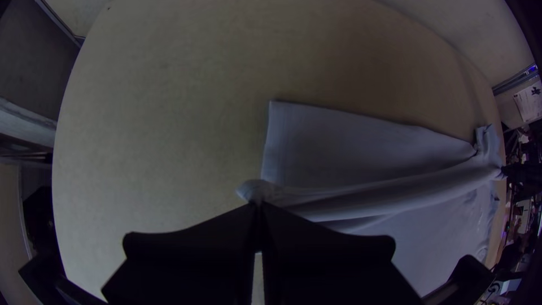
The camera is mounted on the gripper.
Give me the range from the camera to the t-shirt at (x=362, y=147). Approximately 18 cm.
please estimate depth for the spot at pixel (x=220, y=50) Looks like 19 cm.
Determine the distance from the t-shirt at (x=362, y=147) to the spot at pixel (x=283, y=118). That's roughly 8 cm.
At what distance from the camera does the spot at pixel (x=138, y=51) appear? About 19 cm from the camera.
